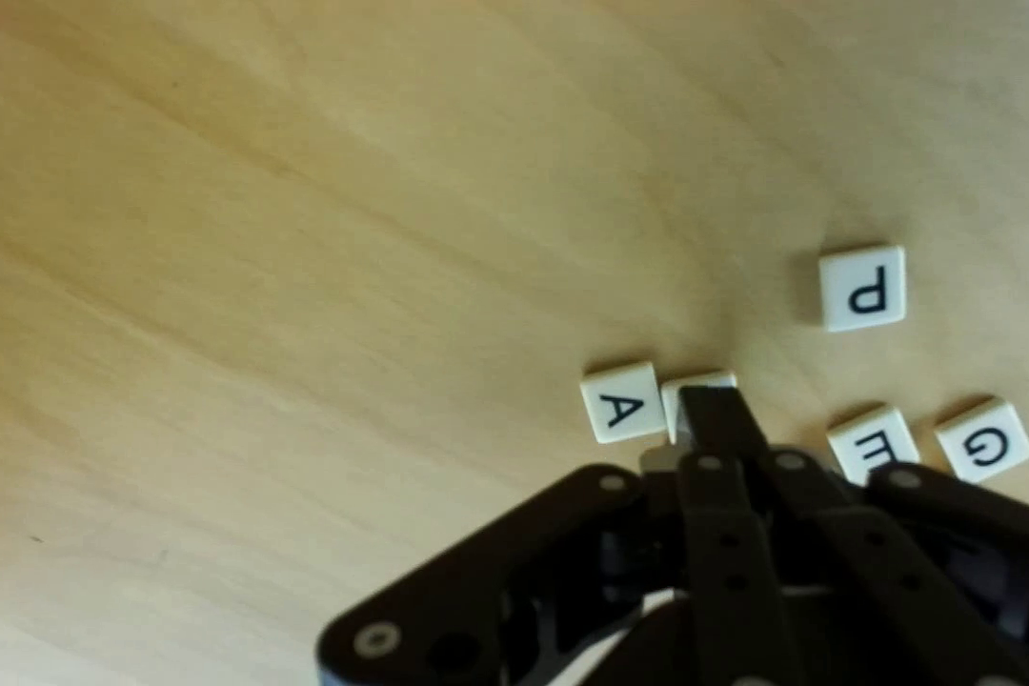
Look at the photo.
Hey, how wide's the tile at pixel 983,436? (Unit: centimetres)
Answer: 1.9 cm
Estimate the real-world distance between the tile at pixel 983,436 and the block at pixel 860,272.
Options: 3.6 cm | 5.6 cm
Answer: 5.6 cm
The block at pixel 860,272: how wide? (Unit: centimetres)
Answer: 1.9 cm
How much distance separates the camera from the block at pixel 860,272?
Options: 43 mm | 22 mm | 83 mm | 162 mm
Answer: 162 mm
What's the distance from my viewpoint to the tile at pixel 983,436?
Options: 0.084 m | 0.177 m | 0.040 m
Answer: 0.177 m
